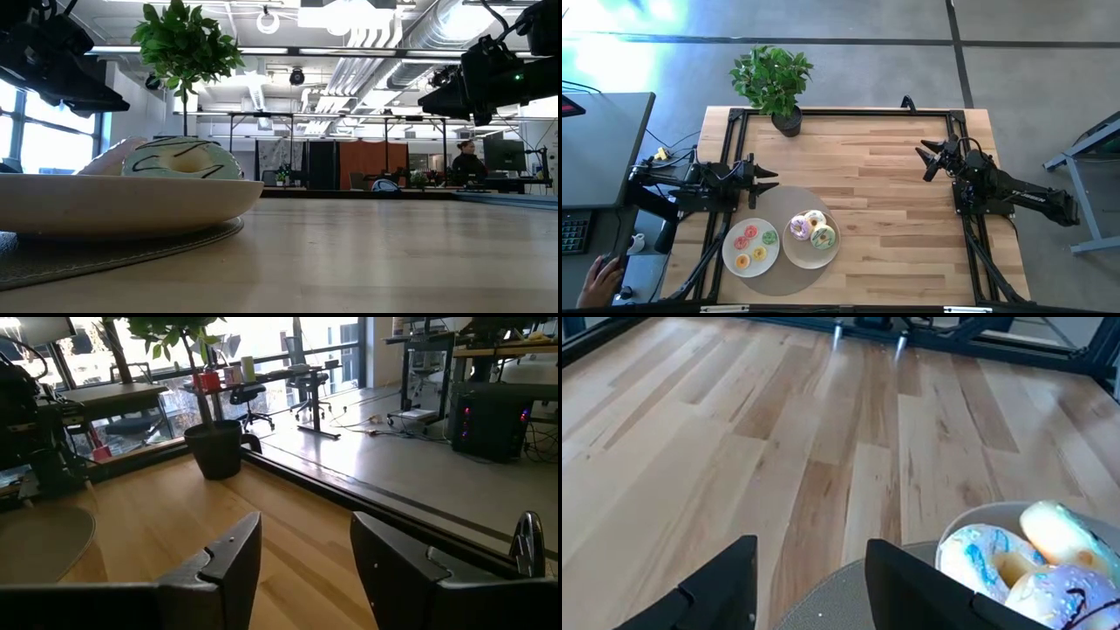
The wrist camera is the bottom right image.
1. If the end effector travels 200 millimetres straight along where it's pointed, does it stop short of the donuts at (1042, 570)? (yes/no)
No.
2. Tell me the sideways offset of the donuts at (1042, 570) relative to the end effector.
Right by 12.3 centimetres.
